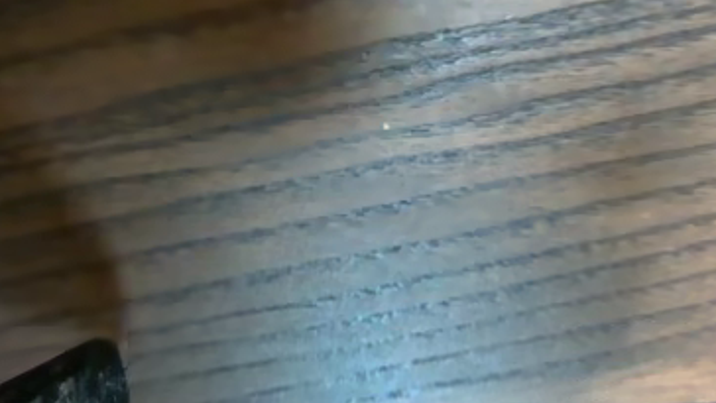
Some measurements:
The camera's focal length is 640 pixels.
- distance from camera to the spot at (211, 87)?
- About 9.7 cm.
- Tell me the distance between the spot at (398, 136) and the spot at (559, 156).
- About 2.8 cm.
- How far is the spot at (288, 8) from the spot at (235, 223)?
- About 3.5 cm.
- What distance separates the spot at (235, 289) from the camera?
- About 11.2 cm.
